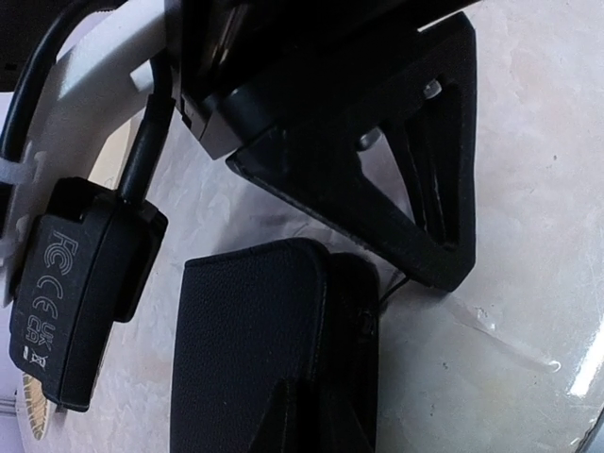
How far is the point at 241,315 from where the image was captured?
0.430ft

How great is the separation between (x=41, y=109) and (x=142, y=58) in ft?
0.07

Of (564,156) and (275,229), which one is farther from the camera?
(275,229)

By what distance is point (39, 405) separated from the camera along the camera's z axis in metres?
0.30

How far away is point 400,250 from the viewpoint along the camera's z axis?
80 mm

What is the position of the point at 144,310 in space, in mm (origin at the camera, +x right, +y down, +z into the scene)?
(-117, 61, 223)

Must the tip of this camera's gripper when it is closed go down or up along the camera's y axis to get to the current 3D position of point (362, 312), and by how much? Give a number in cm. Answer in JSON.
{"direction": "up", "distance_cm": 1.9}

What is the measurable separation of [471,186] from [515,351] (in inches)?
2.33

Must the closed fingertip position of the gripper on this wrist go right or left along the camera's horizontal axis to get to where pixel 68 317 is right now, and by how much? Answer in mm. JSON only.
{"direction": "left", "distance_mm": 46}

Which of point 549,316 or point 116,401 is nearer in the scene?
point 549,316

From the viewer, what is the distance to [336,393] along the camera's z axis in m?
0.08

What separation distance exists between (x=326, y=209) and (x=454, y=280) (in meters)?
0.06

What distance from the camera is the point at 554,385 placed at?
79 millimetres

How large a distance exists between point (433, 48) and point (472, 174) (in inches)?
1.50

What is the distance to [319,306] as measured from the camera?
0.11 m

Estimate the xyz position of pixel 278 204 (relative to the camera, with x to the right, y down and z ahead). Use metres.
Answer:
(-0.012, -0.012, 0.173)

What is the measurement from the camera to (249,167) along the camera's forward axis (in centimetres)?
6.2

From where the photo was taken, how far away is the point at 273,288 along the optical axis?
0.409 ft

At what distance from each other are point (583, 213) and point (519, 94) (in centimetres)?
5.8

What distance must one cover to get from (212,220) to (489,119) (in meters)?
0.16

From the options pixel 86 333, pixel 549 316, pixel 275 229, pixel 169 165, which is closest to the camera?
pixel 86 333

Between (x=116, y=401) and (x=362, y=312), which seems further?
(x=116, y=401)

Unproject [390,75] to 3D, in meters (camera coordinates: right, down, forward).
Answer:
(0.017, -0.029, 0.058)

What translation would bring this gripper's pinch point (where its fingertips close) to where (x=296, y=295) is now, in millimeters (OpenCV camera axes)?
(-3, -26, 22)

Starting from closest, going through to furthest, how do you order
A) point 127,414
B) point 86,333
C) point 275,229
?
point 86,333, point 275,229, point 127,414

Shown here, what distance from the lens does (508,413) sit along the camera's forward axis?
3.36 inches

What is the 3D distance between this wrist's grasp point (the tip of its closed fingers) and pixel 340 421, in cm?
2.8
